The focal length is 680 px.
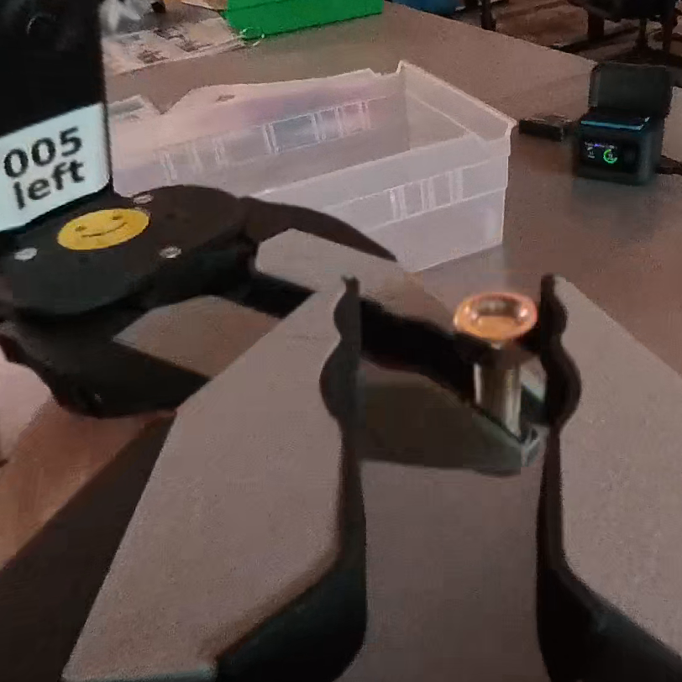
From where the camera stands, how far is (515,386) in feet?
0.45

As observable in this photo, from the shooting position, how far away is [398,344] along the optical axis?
169 mm

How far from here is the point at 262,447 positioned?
3.60 inches

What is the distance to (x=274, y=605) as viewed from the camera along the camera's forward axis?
7.0 cm

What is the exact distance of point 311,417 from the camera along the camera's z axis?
0.315 feet
